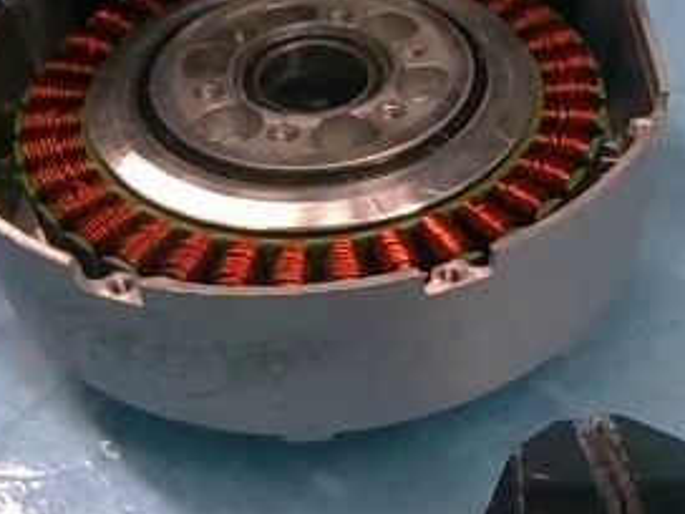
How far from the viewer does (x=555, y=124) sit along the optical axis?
139 millimetres

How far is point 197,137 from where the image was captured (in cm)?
14.1

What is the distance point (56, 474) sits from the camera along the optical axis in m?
0.135

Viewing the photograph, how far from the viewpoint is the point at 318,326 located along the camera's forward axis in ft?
0.380

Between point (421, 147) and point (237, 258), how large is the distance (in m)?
0.030

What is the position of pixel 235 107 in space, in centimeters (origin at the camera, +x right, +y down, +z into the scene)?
(-1.5, -2.1, 14.5)

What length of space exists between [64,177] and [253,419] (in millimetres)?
41

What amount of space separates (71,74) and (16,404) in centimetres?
4.9

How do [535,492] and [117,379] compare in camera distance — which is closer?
[535,492]

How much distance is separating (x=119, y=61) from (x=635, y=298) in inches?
3.33

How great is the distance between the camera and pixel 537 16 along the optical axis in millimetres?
156

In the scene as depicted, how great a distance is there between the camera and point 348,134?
14.0 cm

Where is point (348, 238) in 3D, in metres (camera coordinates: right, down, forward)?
(0.001, -0.002, 0.127)

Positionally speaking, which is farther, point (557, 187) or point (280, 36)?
point (280, 36)

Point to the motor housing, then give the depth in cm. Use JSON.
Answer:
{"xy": [313, 303], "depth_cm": 11.3}

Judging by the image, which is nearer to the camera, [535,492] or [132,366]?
[535,492]

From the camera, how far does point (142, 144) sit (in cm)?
14.2

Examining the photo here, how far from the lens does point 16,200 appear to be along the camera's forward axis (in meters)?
0.146
